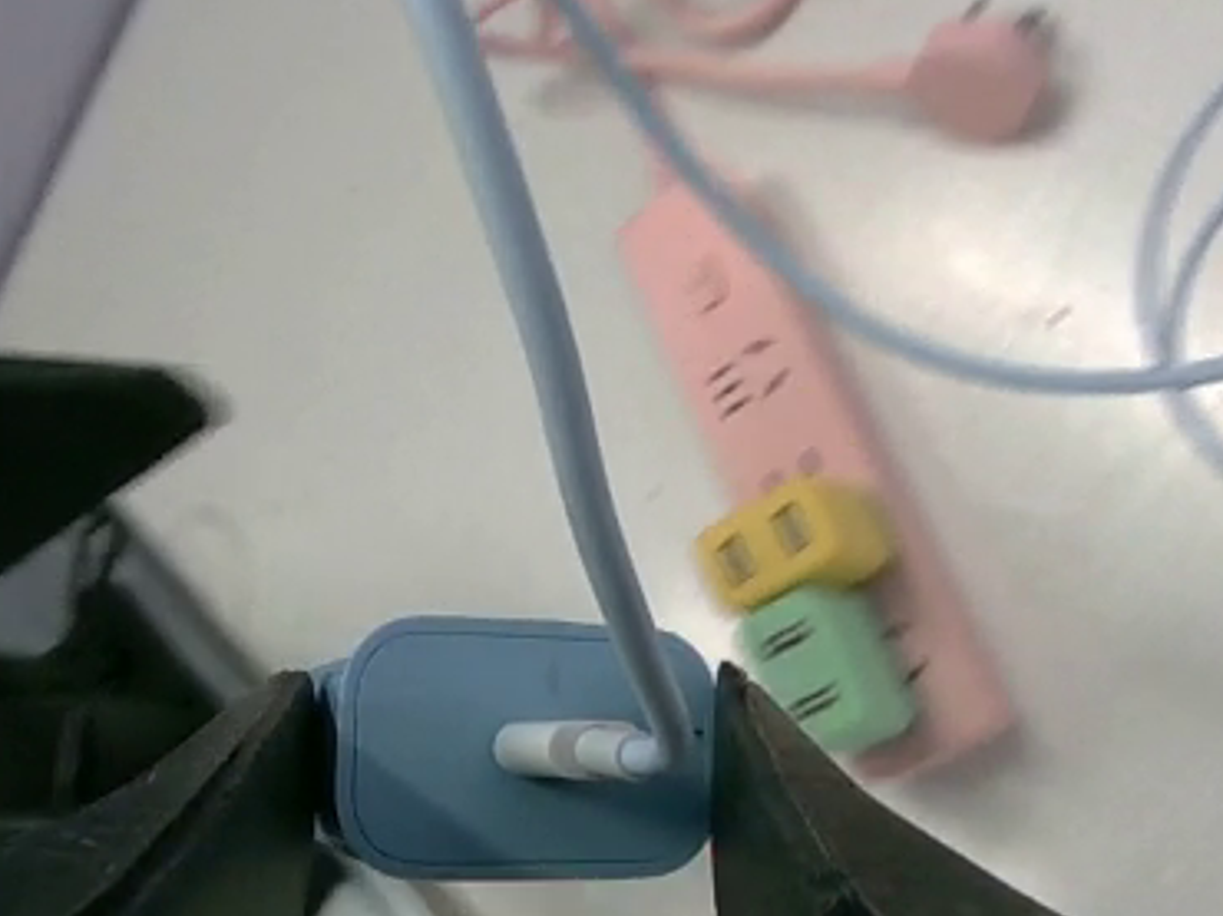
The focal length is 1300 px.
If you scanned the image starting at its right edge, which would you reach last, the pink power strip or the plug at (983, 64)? The pink power strip
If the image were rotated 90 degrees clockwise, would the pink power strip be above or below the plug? Above
